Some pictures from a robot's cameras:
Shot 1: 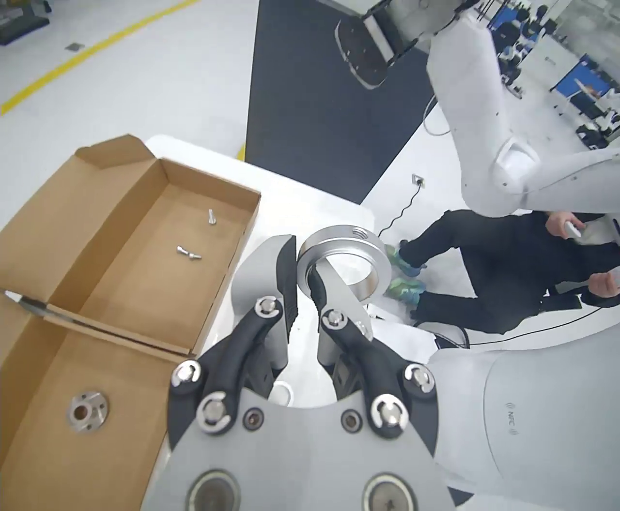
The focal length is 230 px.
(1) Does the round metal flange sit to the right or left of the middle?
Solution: left
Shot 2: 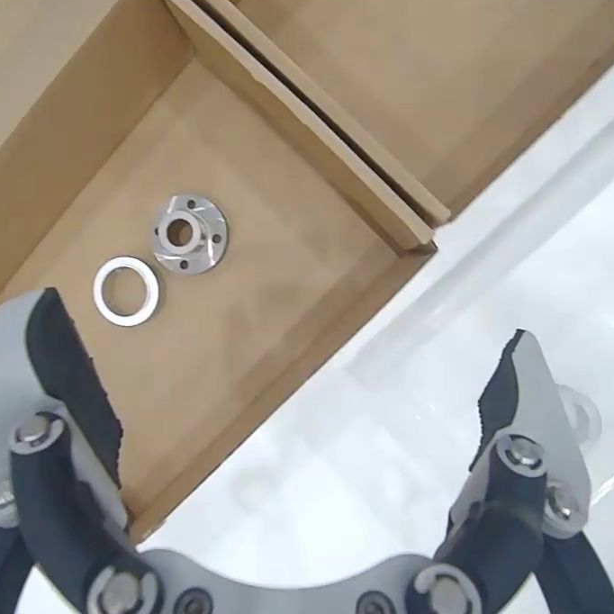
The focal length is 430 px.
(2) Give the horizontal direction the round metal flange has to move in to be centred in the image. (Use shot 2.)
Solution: right
